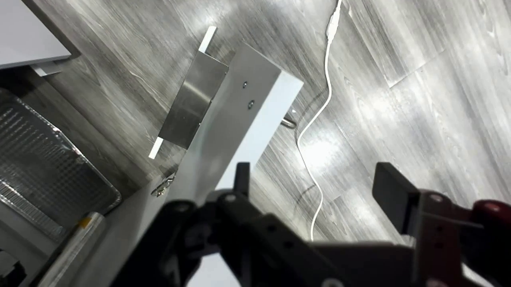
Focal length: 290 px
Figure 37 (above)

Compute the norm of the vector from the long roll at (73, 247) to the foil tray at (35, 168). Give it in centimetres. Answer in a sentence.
The distance separating the long roll at (73, 247) and the foil tray at (35, 168) is roughly 45.0cm.

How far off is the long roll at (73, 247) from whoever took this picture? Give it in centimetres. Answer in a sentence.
The camera sees the long roll at (73, 247) at a depth of 74.1cm.

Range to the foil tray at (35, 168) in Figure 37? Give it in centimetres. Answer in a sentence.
The camera sees the foil tray at (35, 168) in Figure 37 at a depth of 101.9cm.

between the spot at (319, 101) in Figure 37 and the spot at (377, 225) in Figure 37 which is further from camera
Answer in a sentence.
Looking at the spot at (319, 101) in Figure 37 and the spot at (377, 225) in Figure 37, the one further back is the spot at (377, 225) in Figure 37.

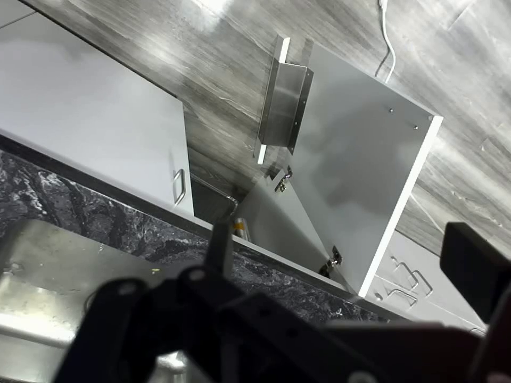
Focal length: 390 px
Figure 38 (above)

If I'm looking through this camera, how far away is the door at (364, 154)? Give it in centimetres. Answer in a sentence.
In this image, the depth of the door at (364, 154) is roughly 92.0cm.

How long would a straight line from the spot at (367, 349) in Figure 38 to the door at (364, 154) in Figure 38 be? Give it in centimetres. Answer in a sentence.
From the spot at (367, 349) in Figure 38 to the door at (364, 154) in Figure 38 it is 87.3cm.

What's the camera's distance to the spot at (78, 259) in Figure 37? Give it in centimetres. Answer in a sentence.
Along the camera's viewing axis, the spot at (78, 259) in Figure 37 is 73.8cm out.

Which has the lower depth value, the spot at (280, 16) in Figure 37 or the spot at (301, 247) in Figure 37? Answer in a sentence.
Checking the spot at (280, 16) in Figure 37 against the spot at (301, 247) in Figure 37, the one with less depth is the spot at (301, 247) in Figure 37.

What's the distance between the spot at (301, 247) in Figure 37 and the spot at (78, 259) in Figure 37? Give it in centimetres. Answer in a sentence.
The direct distance between the spot at (301, 247) in Figure 37 and the spot at (78, 259) in Figure 37 works out to 84.1cm.

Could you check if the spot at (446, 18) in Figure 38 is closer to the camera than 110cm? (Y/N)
N.

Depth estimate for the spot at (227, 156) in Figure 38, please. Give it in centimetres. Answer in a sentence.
The camera sees the spot at (227, 156) in Figure 38 at a depth of 156.3cm.

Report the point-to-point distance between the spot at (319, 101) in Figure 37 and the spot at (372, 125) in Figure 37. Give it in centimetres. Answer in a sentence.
The segment joining the spot at (319, 101) in Figure 37 and the spot at (372, 125) in Figure 37 has a length of 23.4cm.

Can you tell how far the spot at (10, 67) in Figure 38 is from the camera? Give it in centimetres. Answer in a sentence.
The camera is separated from the spot at (10, 67) in Figure 38 by 78.1cm.

